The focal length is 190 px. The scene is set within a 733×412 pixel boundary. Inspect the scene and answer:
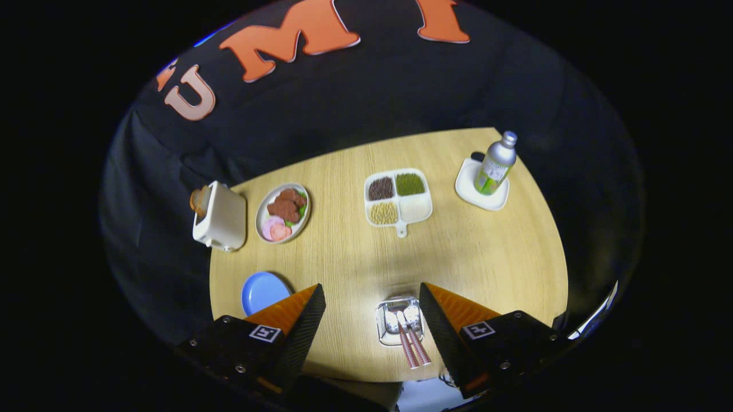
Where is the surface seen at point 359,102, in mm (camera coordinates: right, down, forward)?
(-34, -385, 475)

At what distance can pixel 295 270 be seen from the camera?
0.427 m

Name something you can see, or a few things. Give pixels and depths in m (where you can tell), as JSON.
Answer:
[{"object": "bottle", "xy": [496, 164], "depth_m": 0.277}, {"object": "shiny wire cutlery holder", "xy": [382, 329]}, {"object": "white coaster", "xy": [467, 191], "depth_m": 0.402}, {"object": "blue plate", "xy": [260, 291], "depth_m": 0.408}, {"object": "wooden table", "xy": [343, 257], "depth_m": 0.414}, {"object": "white toaster", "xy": [220, 220], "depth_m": 0.423}]

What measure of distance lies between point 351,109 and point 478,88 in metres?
0.410

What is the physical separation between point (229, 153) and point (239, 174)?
18.4cm

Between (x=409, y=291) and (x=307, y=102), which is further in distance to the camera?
(x=307, y=102)

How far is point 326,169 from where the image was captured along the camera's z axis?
57.8cm

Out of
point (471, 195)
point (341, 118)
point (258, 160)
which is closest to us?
point (471, 195)

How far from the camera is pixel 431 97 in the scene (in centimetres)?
43.7

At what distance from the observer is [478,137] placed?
479 mm

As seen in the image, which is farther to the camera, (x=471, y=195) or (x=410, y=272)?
(x=471, y=195)

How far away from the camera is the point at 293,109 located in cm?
48.0

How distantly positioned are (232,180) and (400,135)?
3.101 feet

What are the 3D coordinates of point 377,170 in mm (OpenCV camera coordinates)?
(17, -138, 514)

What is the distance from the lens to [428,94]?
42.6cm

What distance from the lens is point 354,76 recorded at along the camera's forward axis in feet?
1.251

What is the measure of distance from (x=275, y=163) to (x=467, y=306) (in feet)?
2.885

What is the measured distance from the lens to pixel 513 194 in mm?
366
